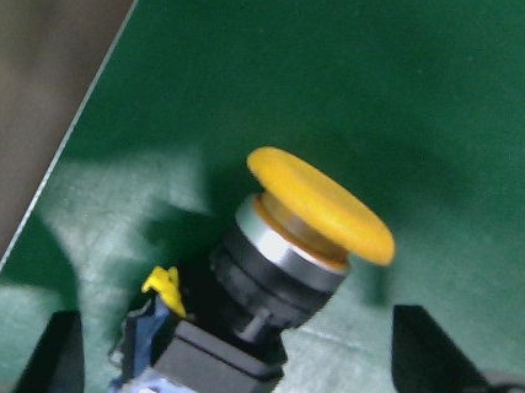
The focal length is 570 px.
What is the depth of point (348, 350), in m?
0.157
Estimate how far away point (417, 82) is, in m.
0.144
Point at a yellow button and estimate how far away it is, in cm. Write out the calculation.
Location: (303, 188)
Endpoints: (252, 154), (392, 256)
Size in the image = √((392 - 252)² + (256 - 154)²) = 173 px
Physical size ≈ 4.0 cm
Distance = focal length · physical size / size in the image = 570 · 4.0 / 173 = 13.2 cm
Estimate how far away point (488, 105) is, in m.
0.146
